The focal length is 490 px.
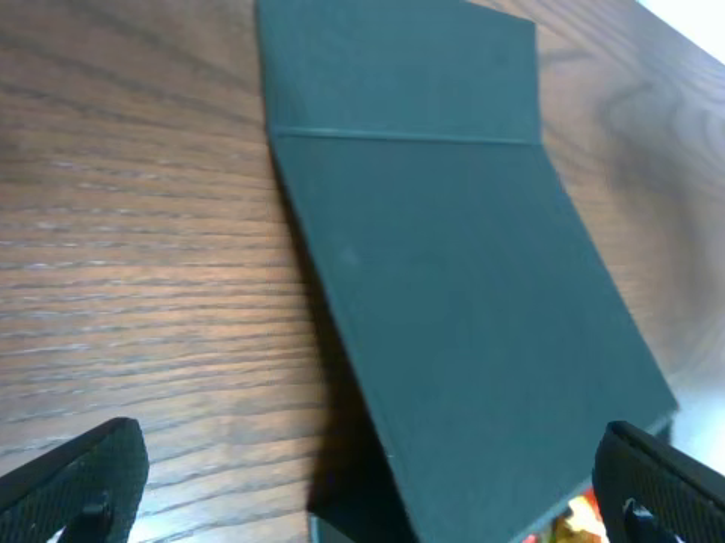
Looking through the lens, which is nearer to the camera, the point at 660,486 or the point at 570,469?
the point at 660,486

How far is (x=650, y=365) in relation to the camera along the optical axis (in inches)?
11.26

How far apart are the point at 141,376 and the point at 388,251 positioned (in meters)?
0.107

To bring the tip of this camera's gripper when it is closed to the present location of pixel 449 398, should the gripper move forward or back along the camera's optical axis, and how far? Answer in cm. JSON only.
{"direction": "forward", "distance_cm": 9.6}

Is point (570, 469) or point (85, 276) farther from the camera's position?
point (570, 469)

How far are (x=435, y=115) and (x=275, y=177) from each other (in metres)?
0.106

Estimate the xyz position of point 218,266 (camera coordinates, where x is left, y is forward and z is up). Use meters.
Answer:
(0.057, 0.193, 0.002)

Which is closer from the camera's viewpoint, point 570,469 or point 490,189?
point 570,469

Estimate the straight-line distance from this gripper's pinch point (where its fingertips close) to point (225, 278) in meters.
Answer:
0.118

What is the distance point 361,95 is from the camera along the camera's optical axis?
0.767 feet

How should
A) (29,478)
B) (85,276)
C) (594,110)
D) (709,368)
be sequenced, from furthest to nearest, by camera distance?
(709,368), (594,110), (85,276), (29,478)

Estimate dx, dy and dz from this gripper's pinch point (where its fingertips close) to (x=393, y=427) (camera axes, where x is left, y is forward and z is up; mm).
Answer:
(-11, 77, -21)

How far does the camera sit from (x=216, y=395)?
7.62 inches

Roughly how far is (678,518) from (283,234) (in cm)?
17.0

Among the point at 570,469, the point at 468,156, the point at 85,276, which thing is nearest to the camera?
the point at 85,276

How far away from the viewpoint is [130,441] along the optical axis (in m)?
0.091

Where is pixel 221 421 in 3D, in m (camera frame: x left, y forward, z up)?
(0.056, 0.195, -0.060)

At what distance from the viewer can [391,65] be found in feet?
0.806

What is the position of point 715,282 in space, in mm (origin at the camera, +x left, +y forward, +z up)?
(-416, 570, -13)

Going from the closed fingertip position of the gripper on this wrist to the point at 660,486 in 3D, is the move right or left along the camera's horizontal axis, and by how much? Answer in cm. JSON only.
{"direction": "right", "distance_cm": 4.6}

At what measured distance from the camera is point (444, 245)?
22.9 centimetres

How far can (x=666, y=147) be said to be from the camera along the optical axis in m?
0.471

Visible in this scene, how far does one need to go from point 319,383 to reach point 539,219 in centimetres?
16.1

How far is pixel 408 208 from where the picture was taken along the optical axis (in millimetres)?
227

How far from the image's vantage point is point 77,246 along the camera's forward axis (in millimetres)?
162

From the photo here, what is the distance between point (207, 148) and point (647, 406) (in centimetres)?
26.0
